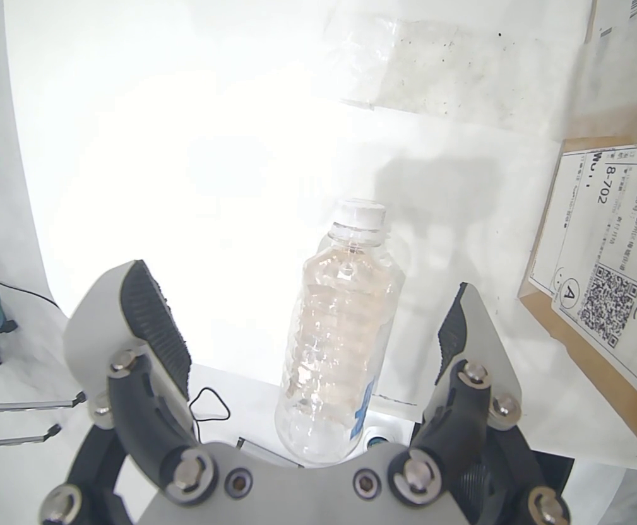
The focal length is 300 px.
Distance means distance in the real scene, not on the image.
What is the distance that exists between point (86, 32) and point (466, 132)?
27.0cm

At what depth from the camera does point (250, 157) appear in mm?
208

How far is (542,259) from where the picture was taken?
17.4 centimetres

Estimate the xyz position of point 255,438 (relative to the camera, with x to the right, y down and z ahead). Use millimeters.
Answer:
(-248, 699, 1156)

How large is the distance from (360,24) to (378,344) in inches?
7.34

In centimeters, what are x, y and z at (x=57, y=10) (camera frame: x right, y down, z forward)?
(-19.3, -18.7, 19.9)

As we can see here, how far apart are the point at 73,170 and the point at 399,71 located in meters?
0.264

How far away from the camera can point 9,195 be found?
103.0 centimetres

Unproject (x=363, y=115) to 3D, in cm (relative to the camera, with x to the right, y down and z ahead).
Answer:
(2.7, -9.0, 18.5)

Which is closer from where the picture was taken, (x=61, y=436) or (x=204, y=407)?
(x=204, y=407)

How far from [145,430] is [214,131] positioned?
0.641 ft

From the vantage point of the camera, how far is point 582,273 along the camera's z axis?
13.6cm

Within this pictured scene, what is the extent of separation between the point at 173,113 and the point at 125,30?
2.52 inches

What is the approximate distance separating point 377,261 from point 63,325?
5.028 feet

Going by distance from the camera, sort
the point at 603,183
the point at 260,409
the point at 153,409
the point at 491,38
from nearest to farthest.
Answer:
the point at 153,409, the point at 603,183, the point at 491,38, the point at 260,409

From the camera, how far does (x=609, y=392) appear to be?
4.28 inches

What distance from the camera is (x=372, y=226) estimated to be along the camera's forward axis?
0.163 m

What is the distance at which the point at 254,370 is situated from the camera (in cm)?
27.1

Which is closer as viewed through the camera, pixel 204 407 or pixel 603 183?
pixel 603 183

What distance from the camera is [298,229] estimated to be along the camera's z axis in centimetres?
21.7

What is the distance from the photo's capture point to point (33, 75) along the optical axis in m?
0.220

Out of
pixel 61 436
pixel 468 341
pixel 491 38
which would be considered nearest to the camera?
pixel 468 341
